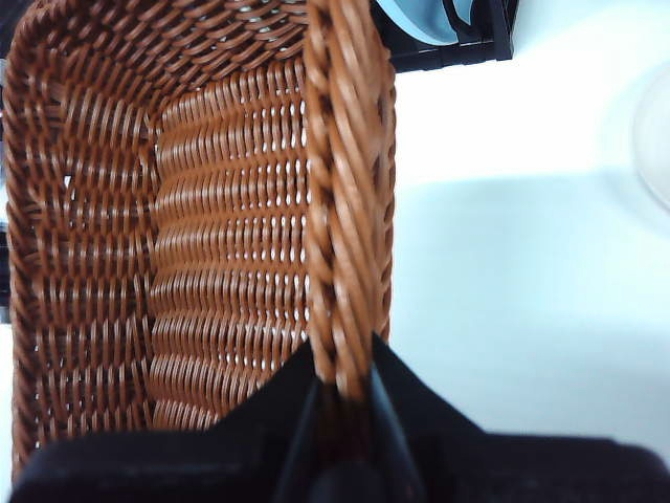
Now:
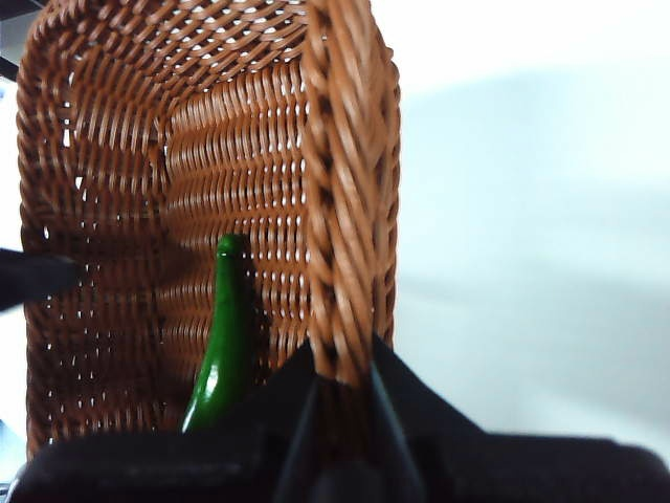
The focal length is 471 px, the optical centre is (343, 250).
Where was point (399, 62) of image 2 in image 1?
hidden
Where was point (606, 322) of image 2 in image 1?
[452, 357]
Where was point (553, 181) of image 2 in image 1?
[419, 267]
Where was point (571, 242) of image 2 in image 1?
[430, 306]
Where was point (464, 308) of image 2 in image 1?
hidden
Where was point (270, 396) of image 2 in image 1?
on the gripper
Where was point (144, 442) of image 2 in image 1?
on the gripper
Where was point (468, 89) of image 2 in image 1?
hidden
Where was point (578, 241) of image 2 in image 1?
[434, 305]
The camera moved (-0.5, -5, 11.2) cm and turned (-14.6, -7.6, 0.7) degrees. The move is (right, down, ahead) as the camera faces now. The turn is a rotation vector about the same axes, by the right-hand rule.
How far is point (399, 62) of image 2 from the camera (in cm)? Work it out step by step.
Same point in image 1: hidden, so can't triangulate
Estimated depth ≈ 37.2 cm
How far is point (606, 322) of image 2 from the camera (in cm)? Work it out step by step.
Same point in image 1: (452, 357)
Lens distortion: small
Corrected for the turn = (452, 357) rotated by (14.6, 7.6, -0.7) degrees = (518, 235)
Disparity in x = 518 − 606 = -88 px
Pixels from centre = 518 − 343 = 175 px
Depth = (focal length × move right − pixels from centre × move ahead) / disparity = (471 × (-0.5) − 175 × 11.2) / (-88) = (-235.5 − 1960) / (-88) = -2195.5 / (-88) = 24.9 cm
